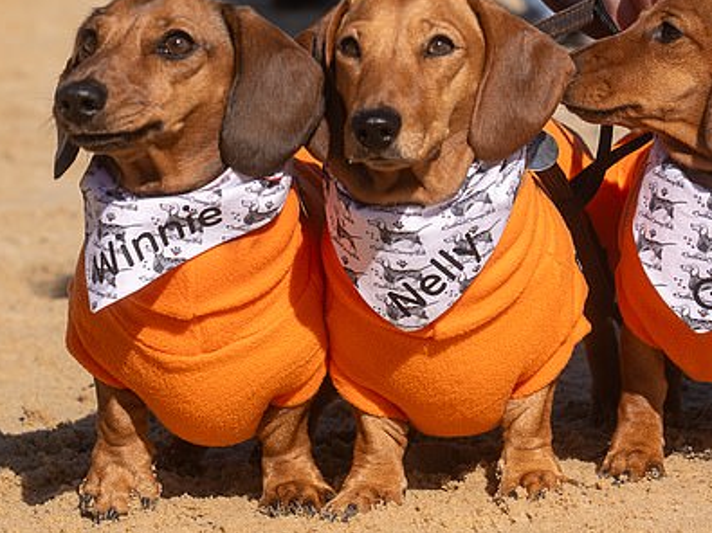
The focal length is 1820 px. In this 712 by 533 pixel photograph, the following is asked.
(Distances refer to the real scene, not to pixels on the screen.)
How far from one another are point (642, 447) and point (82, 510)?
1.17 metres

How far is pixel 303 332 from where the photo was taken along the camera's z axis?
147 inches

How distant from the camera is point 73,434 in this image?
4309 mm

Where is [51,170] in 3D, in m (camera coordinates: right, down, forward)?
(-1.18, -0.38, 7.14)

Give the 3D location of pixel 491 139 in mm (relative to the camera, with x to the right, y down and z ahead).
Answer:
(271, -254, 3640)

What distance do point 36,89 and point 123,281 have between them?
16.8ft

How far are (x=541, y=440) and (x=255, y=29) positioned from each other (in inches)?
40.9

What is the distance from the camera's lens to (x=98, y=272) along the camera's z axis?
143 inches

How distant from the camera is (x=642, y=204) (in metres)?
3.84

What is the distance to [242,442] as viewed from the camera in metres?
4.17

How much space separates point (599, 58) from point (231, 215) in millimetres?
838

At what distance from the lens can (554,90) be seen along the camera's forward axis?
3.68 m

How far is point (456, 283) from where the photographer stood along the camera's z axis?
3.62 m

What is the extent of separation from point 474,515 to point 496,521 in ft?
0.20

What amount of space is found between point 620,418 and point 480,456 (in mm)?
371

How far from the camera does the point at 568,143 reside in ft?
14.4

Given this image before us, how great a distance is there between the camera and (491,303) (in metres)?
3.67

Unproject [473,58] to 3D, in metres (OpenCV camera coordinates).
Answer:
(0.24, -0.43, 3.72)
